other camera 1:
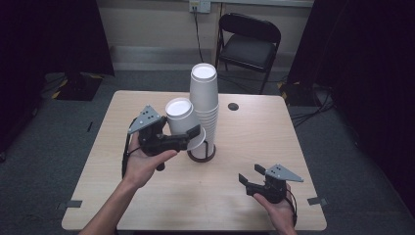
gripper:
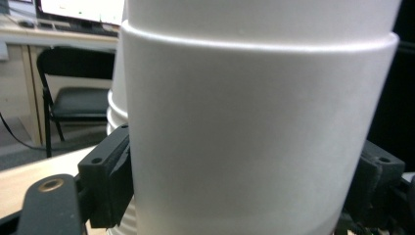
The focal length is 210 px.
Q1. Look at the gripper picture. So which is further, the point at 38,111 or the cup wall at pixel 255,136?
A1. It would be the point at 38,111.

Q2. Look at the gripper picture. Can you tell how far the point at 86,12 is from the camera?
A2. Its depth is about 1.537 meters.

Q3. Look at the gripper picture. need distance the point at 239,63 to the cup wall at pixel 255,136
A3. It's about 0.016 meters.

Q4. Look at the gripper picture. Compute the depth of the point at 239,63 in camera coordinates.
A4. About 0.040 meters from the camera.

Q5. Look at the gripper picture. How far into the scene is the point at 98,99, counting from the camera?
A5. Approximately 1.281 meters.

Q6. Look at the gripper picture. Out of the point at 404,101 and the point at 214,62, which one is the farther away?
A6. Probably the point at 404,101.

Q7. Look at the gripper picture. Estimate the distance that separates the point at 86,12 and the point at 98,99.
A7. It comes to 0.740 meters.

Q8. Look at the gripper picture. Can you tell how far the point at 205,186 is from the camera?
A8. 0.052 meters, roughly.

